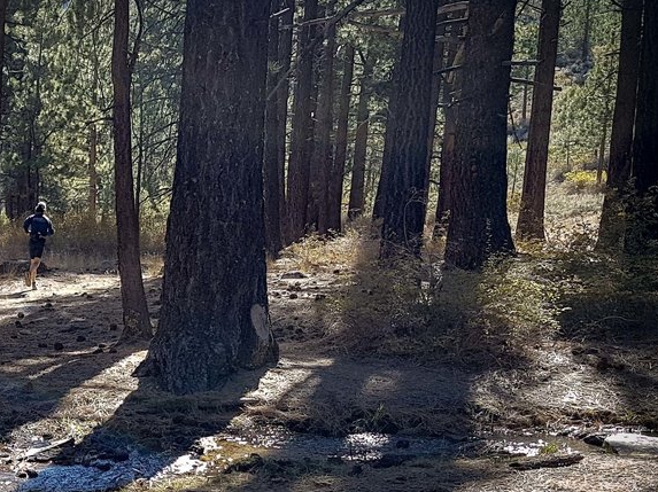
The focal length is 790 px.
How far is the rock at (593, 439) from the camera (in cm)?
636.3
